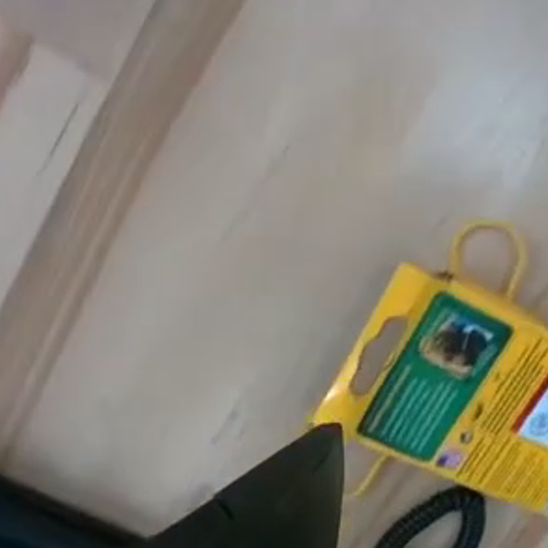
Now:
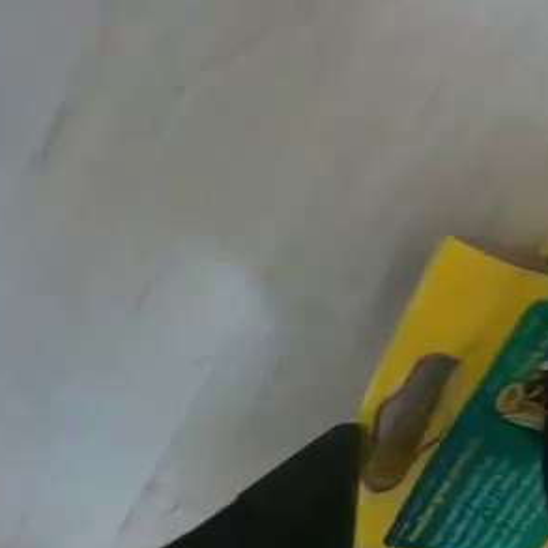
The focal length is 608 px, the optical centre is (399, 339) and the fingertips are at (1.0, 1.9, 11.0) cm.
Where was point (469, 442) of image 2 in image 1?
[405, 368]
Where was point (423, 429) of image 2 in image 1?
[385, 359]
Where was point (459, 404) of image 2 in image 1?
[402, 345]
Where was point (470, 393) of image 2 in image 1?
[408, 339]
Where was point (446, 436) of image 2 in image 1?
[394, 363]
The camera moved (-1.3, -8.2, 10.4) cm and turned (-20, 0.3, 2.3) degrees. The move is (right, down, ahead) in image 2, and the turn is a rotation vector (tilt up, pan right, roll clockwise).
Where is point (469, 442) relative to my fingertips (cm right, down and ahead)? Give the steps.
In image 1: (405, 368)
Lens distortion: small
Without the rotation = (405, 368) rotated by (20, -0.3, -2.3) degrees = (399, 150)
Parallax in y = 150 - 442 = -292 px
Pixels from centre = 150 - 339 = -189 px
Depth = (focal length * move down - pixels from centre * move ahead) / parallax = (608 * (-8.2) - (-189) * 10.4) / (-292) = (-4985.6 - (-1965.6)) / (-292) = -3020 / (-292) = 10.3 cm
Right of the camera = (x - centre x) * depth / focal length = (469 - 399) * 10.3 / 608 = 1.2 cm
Down from the camera = (y - centre y) * depth / focal length = (442 - 339) * 10.3 / 608 = 1.7 cm
Offset = (right, down, depth) - fingertips = (1.2, 1.7, 10.3) - (1.0, 1.9, 11.0) = (0.2, -0.2, -0.7) cm
Between the fingers? yes
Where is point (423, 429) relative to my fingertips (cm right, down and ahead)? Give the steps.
In image 1: (385, 359)
Lens distortion: small
Without the rotation = (385, 359) rotated by (20, -0.3, -2.3) degrees = (377, 141)
Parallax in y = 141 - 429 = -288 px
Pixels from centre = 141 - 339 = -198 px
Depth = (focal length * move down - pixels from centre * move ahead) / parallax = (608 * (-8.2) - (-198) * 10.4) / (-288) = (-4985.6 - (-2059.2)) / (-288) = -2926.4 / (-288) = 10.2 cm
Right of the camera = (x - centre x) * depth / focal length = (423 - 399) * 10.2 / 608 = 0.4 cm
Down from the camera = (y - centre y) * depth / focal length = (429 - 339) * 10.2 / 608 = 1.5 cm
Offset = (right, down, depth) - fingertips = (0.4, 1.5, 10.2) - (1.0, 1.9, 11.0) = (-0.6, -0.4, -0.8) cm
Between the fingers? yes
